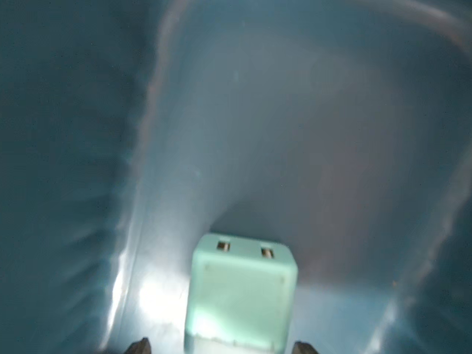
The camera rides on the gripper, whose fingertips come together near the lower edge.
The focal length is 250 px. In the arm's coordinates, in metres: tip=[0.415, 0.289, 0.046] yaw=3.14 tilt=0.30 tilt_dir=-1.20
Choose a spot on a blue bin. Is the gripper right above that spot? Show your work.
Blue bin: at (358, 125)
Going straight down, the gripper lands at: (221, 345)
Offset right in the image ≈ 0.053 m
Offset up in the image ≈ 0.081 m
Image right, in the arm's axes = (cos(yaw), sin(yaw)) = (cos(3.14), sin(3.14)) = (-1.000, 0.002)
Image up, in the arm's axes = (-sin(yaw), cos(yaw)) = (-0.002, -1.000)
Move = offset right × image right + offset up × image up = 0.053 × (-1.000, 0.002) + 0.081 × (-0.002, -1.000) = (-0.053, -0.081) m
Goal = tip + move = (0.415, 0.289) + (-0.053, -0.081) = (0.362, 0.208) m
Length of the move = √((-0.053)² + (-0.081)²) = 0.097 m
Lined up (within 0.02 m)? 0.097 ≥ 0.02, so no
